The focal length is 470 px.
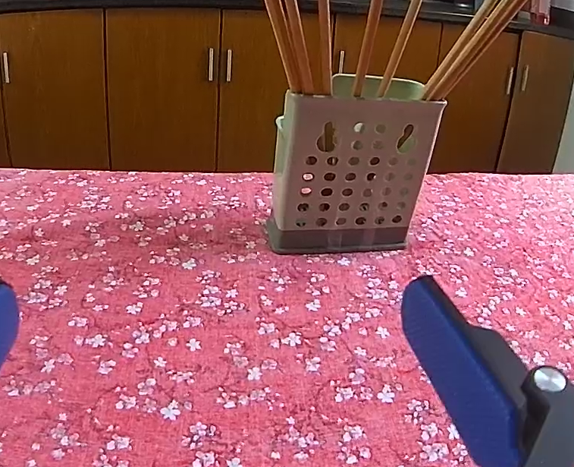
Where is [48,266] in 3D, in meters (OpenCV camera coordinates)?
(-0.190, 0.032, 0.342)

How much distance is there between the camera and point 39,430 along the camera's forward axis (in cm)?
21.8

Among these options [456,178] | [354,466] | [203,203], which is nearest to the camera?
[354,466]

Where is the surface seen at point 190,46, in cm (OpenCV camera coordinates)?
(-30.2, -59.5, 138.3)

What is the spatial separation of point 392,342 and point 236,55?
4.292 feet

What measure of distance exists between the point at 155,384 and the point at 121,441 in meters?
0.046

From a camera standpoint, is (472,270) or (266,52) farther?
(266,52)

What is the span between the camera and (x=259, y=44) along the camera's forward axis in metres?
1.424

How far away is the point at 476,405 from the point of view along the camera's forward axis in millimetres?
81

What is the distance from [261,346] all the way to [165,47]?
4.280ft

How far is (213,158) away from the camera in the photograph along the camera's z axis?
5.288ft

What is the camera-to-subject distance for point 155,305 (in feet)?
1.068

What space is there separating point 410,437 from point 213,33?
138.6 centimetres

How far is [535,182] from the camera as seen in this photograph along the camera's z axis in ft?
1.985

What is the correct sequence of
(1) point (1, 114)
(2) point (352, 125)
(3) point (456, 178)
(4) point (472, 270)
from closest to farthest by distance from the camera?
(2) point (352, 125) → (4) point (472, 270) → (3) point (456, 178) → (1) point (1, 114)

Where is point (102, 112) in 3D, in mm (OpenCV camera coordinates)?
(-617, -401, 1440)

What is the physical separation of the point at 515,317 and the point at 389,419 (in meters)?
0.159

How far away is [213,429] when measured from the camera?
9.69 inches

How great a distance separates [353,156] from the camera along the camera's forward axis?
1.201ft

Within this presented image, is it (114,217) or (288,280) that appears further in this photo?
(114,217)

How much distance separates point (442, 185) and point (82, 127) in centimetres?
129.9

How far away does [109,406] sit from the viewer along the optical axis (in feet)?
0.803
